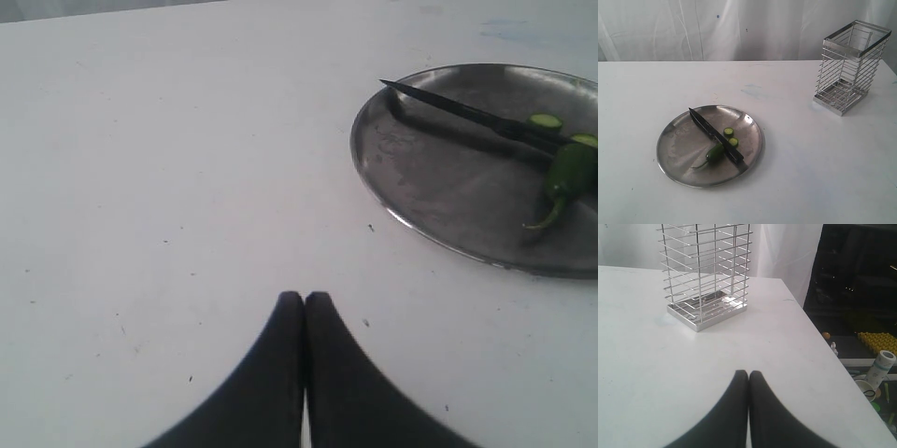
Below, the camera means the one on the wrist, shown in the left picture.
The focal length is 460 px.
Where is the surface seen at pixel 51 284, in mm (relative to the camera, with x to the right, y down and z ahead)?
(-141, 47, 266)

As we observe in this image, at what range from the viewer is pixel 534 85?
1.310 ft

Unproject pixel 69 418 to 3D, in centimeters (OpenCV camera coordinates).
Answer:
(-10.2, 9.7, 20.8)

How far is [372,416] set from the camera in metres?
0.066

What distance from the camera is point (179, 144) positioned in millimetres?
367

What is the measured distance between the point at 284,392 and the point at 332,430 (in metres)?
0.013

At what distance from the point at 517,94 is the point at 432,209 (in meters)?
0.170

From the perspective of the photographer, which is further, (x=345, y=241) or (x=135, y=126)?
(x=135, y=126)

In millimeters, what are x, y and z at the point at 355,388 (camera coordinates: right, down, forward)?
(9, 30, 74)

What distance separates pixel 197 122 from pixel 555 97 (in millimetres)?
299

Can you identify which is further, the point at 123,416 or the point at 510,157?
the point at 510,157

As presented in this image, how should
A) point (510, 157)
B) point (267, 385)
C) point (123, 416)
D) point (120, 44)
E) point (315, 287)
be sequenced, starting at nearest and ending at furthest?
point (267, 385)
point (123, 416)
point (315, 287)
point (510, 157)
point (120, 44)

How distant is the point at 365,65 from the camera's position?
0.447 metres

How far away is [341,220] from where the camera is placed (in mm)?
296

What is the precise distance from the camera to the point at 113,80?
455mm

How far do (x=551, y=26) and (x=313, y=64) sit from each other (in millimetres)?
259

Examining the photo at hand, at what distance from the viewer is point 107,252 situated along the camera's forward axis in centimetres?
28.4

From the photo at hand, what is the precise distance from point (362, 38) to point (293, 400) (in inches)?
18.78

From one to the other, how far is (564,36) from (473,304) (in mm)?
366

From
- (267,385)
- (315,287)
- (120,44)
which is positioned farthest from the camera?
(120,44)

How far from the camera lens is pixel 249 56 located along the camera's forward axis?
1.575 feet

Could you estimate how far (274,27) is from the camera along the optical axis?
0.538m
